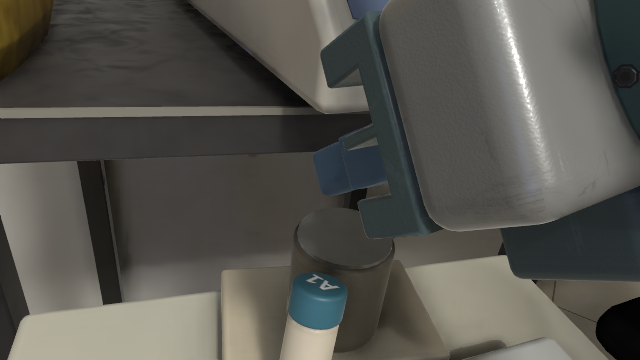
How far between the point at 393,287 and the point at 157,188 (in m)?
0.678

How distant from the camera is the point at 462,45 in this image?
2.83 inches

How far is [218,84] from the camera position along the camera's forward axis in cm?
27.6

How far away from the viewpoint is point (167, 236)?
0.918m

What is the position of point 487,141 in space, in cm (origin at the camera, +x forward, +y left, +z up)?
(7.1, -2.6, 0.6)

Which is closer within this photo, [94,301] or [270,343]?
[270,343]

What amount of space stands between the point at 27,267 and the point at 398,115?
0.981 meters

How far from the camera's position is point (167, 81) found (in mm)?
271

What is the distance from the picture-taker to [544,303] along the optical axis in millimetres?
313

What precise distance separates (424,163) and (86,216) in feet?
2.922

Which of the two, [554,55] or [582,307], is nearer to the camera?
[554,55]

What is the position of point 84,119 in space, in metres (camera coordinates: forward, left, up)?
(0.227, 0.119, 0.030)

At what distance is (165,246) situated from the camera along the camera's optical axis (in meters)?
0.929

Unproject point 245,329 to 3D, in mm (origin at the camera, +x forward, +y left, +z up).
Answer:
(242, 40, -80)

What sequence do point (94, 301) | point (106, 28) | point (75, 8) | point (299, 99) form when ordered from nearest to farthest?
point (299, 99) → point (106, 28) → point (75, 8) → point (94, 301)

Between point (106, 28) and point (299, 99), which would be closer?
point (299, 99)

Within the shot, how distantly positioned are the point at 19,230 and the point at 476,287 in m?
0.827

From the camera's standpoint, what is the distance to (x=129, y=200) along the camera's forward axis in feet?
2.801

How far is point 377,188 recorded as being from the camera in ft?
3.317

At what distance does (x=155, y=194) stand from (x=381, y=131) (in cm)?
83.7

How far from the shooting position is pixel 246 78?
29.2 cm

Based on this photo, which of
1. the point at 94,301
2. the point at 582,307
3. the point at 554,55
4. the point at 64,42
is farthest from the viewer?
the point at 582,307

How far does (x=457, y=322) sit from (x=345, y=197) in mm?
670
